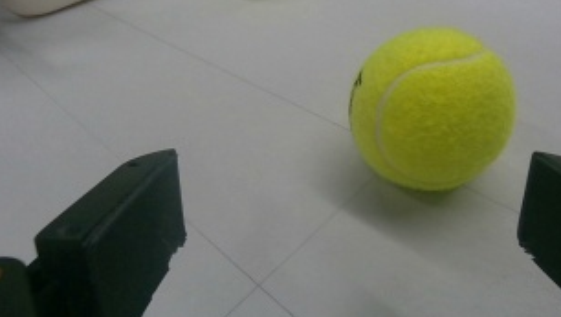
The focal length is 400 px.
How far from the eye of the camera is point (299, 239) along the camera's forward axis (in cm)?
16.7

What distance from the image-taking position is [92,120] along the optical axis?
0.254 meters

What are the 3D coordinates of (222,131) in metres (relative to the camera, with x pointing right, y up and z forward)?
(-0.032, 0.016, 0.228)

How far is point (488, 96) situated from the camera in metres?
0.134

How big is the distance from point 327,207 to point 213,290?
0.058 m

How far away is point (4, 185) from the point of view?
0.220 metres

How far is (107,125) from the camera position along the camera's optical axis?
248 mm

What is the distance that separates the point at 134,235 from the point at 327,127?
155 mm

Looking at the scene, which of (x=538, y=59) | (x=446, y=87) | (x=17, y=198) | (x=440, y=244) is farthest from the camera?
(x=538, y=59)

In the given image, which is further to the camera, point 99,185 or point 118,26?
point 118,26

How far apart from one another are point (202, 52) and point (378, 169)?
0.191 meters

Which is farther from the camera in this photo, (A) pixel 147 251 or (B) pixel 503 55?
(B) pixel 503 55

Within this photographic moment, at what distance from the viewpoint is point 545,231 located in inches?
3.36

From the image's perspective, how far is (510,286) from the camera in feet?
0.452

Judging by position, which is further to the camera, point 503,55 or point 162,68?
point 162,68

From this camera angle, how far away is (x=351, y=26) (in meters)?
0.301

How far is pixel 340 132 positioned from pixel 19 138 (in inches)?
7.57

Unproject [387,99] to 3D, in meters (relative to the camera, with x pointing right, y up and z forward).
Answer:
(0.039, 0.021, 0.142)

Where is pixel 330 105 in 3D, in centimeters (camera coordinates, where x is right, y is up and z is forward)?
(3.0, 3.1, 23.1)

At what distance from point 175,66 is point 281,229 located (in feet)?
0.557

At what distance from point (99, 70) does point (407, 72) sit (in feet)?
0.798

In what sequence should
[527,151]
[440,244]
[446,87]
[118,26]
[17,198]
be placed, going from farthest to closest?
1. [118,26]
2. [17,198]
3. [527,151]
4. [440,244]
5. [446,87]

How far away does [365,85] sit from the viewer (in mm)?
152
